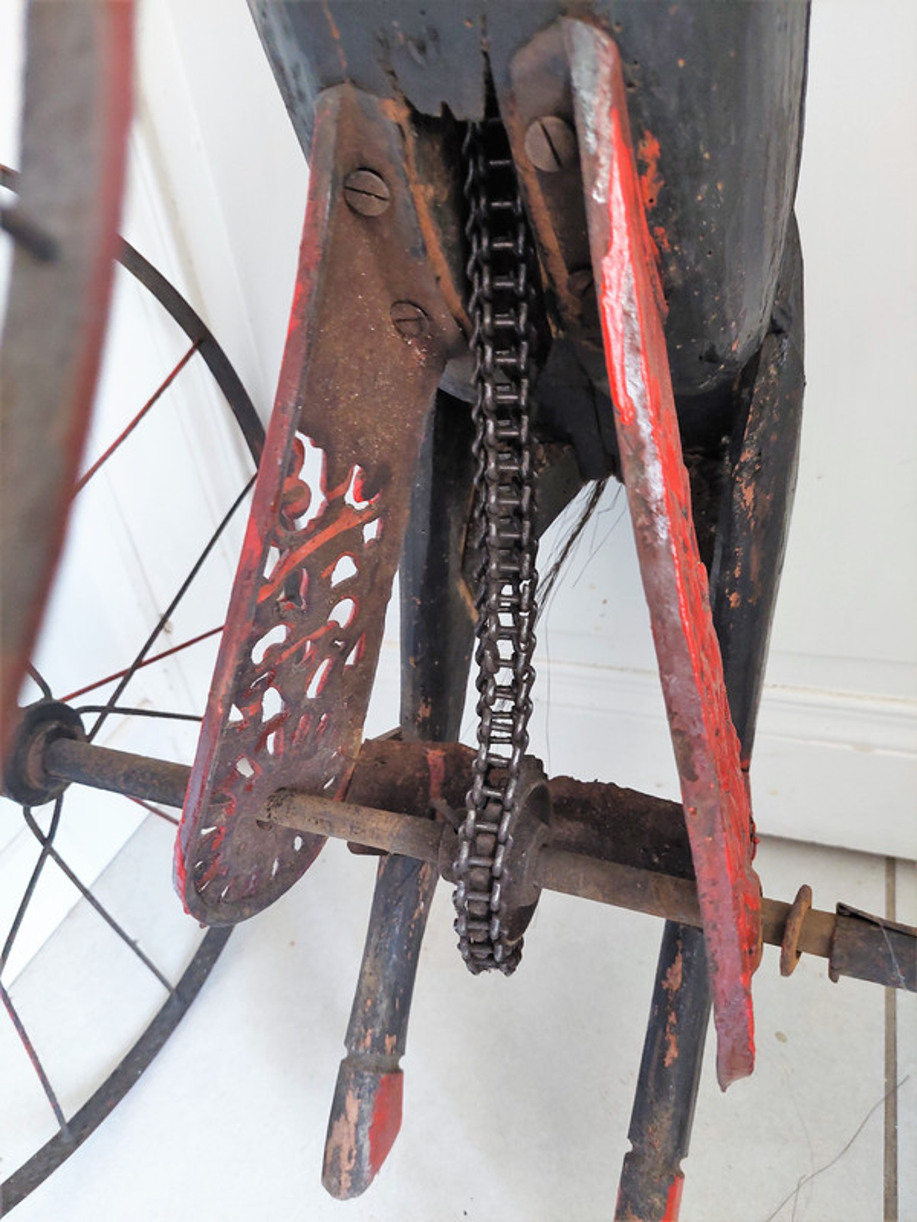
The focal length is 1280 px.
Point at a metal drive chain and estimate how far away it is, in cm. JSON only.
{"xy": [497, 535], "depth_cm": 30.0}
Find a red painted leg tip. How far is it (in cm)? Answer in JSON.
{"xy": [361, 1126], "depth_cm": 40.0}
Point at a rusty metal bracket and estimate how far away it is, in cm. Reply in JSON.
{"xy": [317, 514], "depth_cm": 33.6}
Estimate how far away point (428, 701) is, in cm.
40.1
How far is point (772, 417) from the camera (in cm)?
33.5
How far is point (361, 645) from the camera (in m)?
0.358
